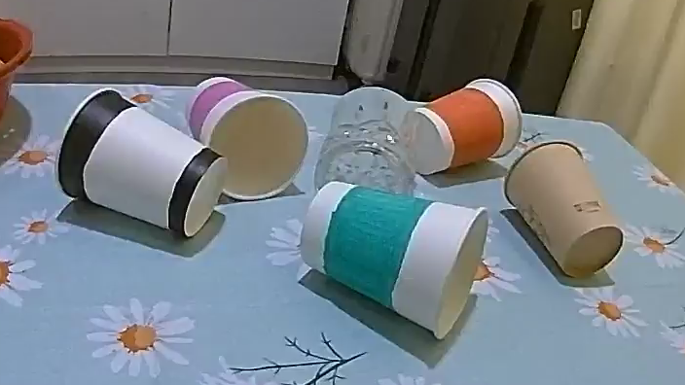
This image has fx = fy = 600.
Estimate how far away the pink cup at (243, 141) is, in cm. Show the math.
Real span ≈ 7.6 cm
Opposite edges: (225, 196), (260, 91)
Apparent span = √((260 - 225)² + (196 - 91)²) = 111 px
Distance from the camera = focal length × real span / apparent span = 600 × 7.6 / 111 = 41.1 cm
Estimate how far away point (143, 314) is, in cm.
31.1
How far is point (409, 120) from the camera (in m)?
0.430
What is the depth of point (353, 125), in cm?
40.6
